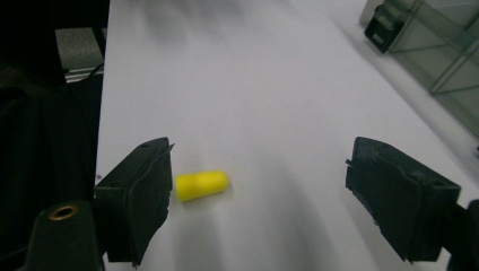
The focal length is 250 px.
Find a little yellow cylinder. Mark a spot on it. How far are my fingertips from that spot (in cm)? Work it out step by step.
Where the fingertips would meet: pixel (258, 149), depth ≈ 11.2 cm
Little yellow cylinder: pixel (198, 184), depth ≈ 11.2 cm
Ahead = object depth − fingertip depth = 11.2 − 11.2 = 0.0 cm
Right of the fingertips ≈ -2.7 cm
Down from the fingertips ≈ 1.6 cm
Distance = √(ahead² + right² + down²) = √(0.0² + (-2.7)² + 1.6²) = 3.1 cm
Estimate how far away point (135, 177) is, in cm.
6.4
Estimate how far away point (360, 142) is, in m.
0.087
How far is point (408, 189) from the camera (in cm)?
6.6
